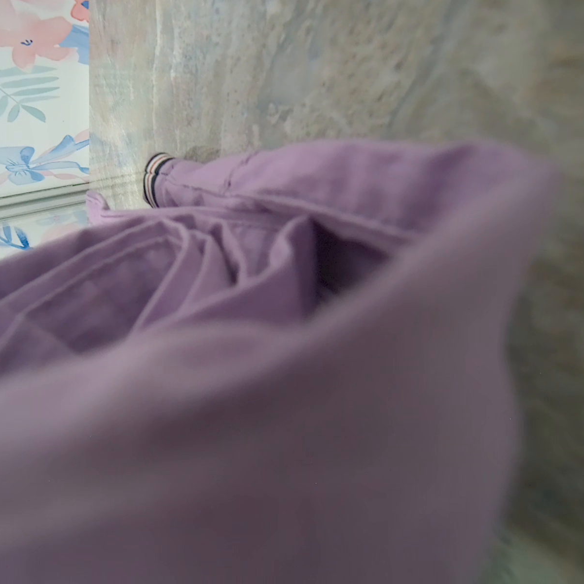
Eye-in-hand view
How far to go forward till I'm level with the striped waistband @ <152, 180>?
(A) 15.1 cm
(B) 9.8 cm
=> (B)
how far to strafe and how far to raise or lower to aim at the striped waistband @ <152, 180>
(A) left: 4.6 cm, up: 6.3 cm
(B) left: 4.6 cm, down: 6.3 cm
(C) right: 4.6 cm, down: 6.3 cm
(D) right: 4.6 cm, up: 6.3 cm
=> (A)
